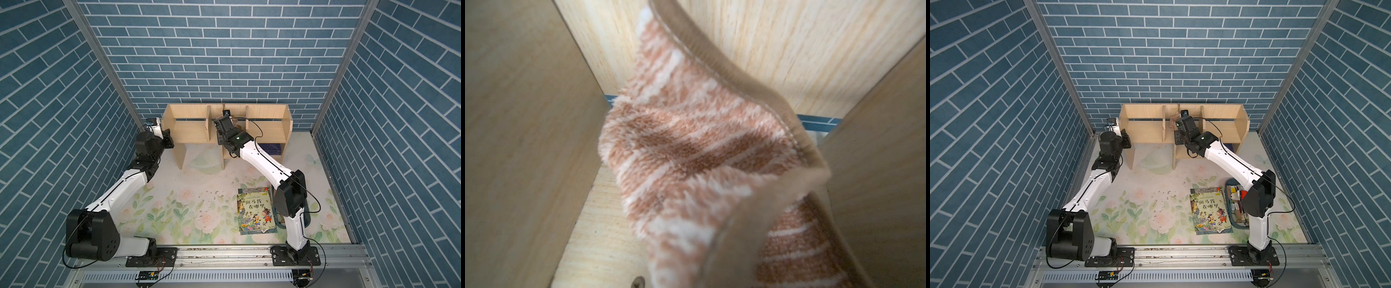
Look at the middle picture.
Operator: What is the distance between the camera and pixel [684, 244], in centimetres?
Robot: 5.5cm
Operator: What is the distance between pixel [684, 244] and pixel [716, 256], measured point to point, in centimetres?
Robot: 2.7cm
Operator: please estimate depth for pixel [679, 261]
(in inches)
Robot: 2.2in
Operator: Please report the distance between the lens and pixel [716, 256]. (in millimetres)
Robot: 73mm
